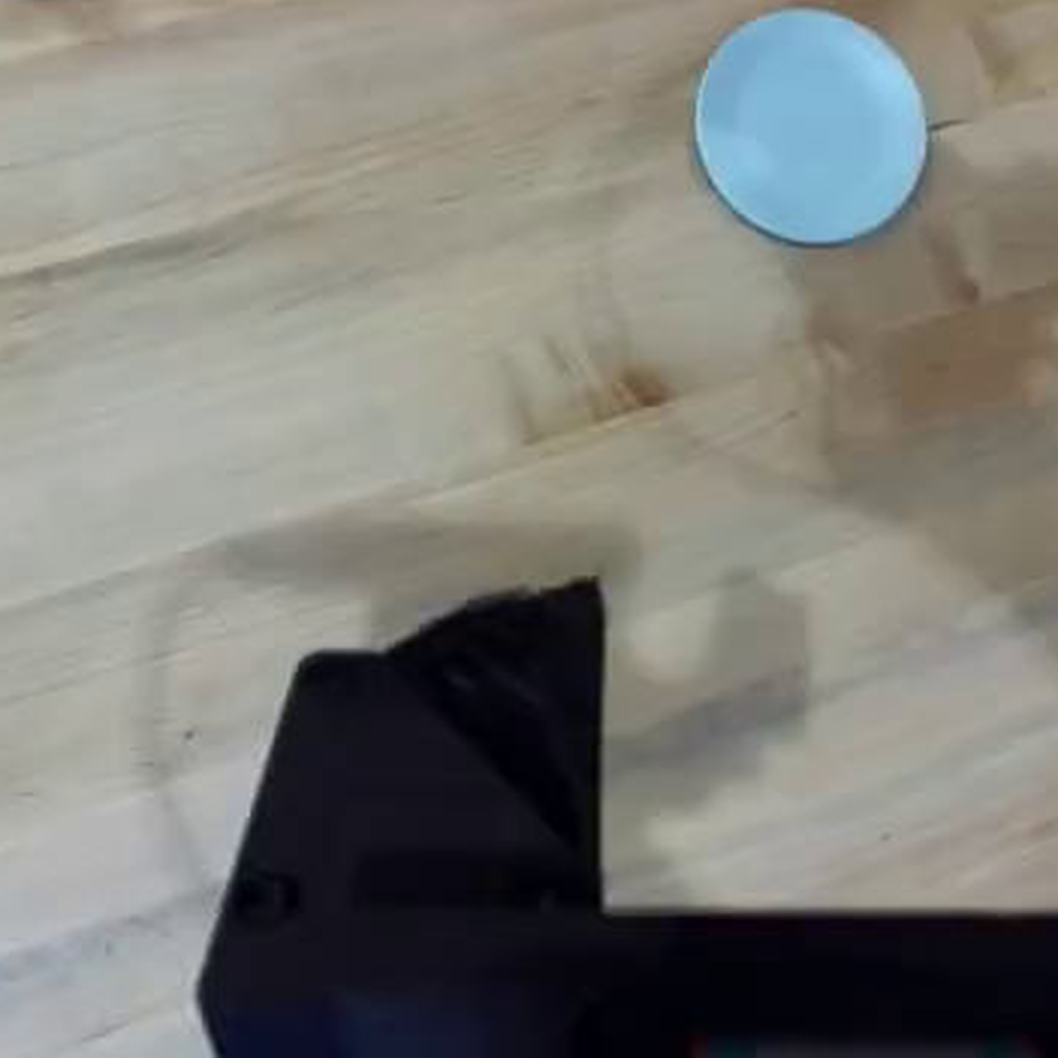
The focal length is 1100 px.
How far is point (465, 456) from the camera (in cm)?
49.8
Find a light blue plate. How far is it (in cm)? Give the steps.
Pixel: (809, 119)
Edges: (697, 126), (926, 126)
Size in the image = 926 − 697 = 229 px
Real size ≈ 11.4 cm
Depth = focal length × real size / size in the image = 1100 × 11.4 / 229 = 54.8 cm
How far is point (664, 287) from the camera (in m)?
0.518
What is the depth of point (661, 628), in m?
0.505
